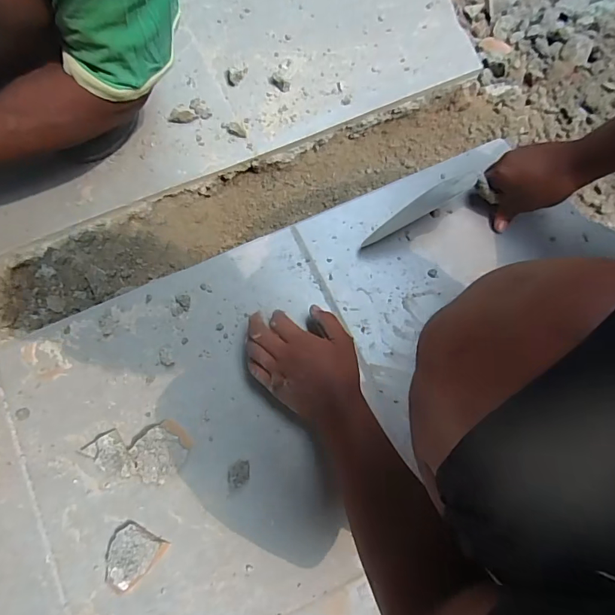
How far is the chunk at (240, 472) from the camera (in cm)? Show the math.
Opposite edges: (238, 460), (238, 489)
Actual span ~ 3.2 cm
Apparent span = 489 - 460 = 29 px
Focal length ~ 440 px
Depth = focal length * actual span / apparent span = 440 * 3.2 / 29 = 48.6 cm
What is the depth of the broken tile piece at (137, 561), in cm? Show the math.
Opposite edges: (148, 530), (108, 585)
Actual span ~ 7.2 cm
Apparent span = sqrt((148 - 108)**2 + (585 - 530)**2) = 68 px
Depth = focal length * actual span / apparent span = 440 * 7.2 / 68 = 46.6 cm
